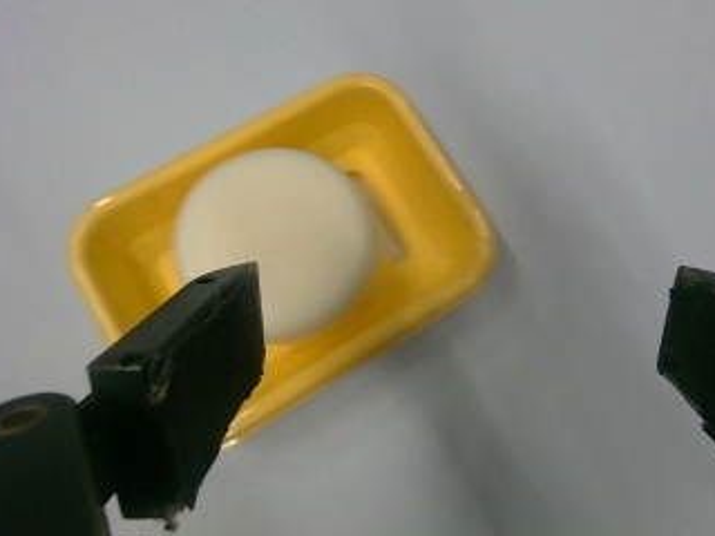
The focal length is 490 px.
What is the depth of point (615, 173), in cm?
21.6
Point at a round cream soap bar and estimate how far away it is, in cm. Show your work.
Position in the image: (273, 211)
Edges: (200, 181), (358, 294)
Apparent size = sqrt((358 - 200)^2 + (294 - 181)^2) = 194 px
Real size ≈ 6.2 cm
Depth = focal length * real size / apparent size = 490 * 6.2 / 194 = 15.7 cm
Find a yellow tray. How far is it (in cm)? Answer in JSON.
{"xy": [351, 121], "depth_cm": 18.8}
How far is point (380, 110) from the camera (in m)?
0.181
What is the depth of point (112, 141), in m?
0.202
